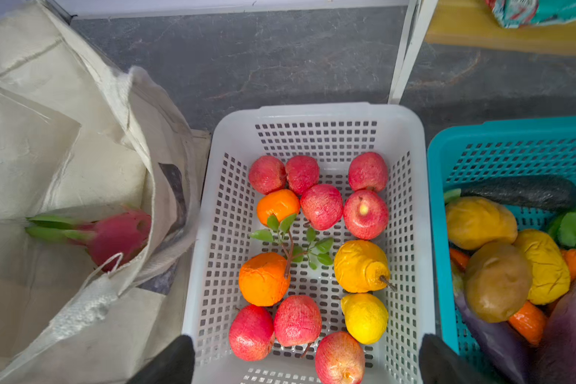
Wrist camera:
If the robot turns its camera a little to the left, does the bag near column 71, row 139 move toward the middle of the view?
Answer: Yes
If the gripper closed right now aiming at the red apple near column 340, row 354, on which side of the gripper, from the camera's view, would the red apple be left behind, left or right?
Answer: Right
